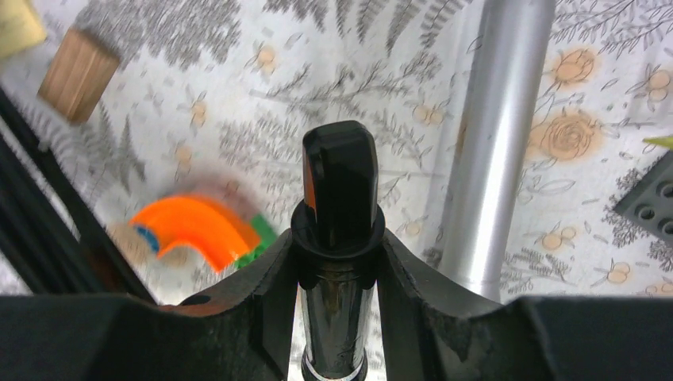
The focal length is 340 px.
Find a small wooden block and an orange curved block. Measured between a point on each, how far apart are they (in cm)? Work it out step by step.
Small wooden block: pixel (85, 63), depth: about 22.6 cm
Orange curved block: pixel (188, 220), depth: about 22.2 cm
Offset across the image: about 12.6 cm
Depth offset = 22.6 - 22.2 = 0.4 cm
Straight-line distance = sqrt(offset across the image^2 + depth offset^2) = sqrt(12.6^2 + 0.4^2) = 12.6 cm
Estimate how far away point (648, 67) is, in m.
0.186
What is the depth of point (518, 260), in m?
0.229
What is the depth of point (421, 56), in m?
0.205
